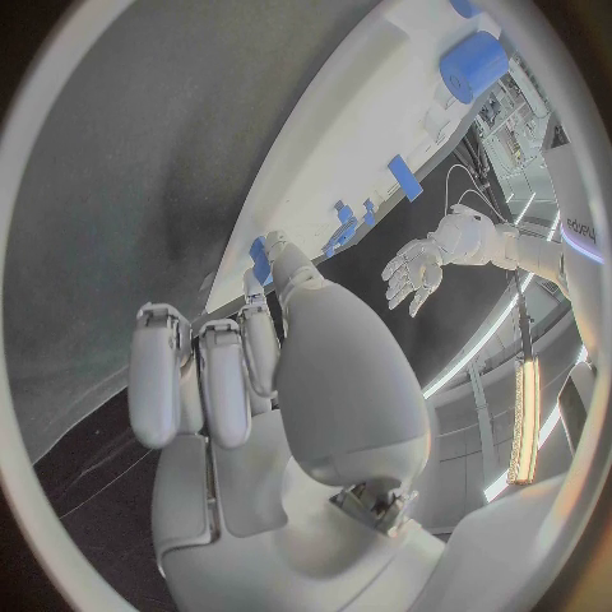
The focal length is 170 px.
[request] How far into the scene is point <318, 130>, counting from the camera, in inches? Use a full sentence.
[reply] The camera is separated from point <318, 130> by 2.4 inches.
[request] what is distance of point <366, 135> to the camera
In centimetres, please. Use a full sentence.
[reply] The depth of point <366, 135> is 7.6 centimetres.
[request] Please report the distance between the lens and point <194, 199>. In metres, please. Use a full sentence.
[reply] Seen from the camera, point <194, 199> lies at a depth of 0.065 metres.
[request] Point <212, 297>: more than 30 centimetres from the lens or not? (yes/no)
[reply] no
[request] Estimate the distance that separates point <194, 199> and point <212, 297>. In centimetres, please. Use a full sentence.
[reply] Measured point to point, point <194, 199> and point <212, 297> are 10.2 centimetres apart.
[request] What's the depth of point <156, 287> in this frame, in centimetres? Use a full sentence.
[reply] The range from the camera to point <156, 287> is 8.6 centimetres.
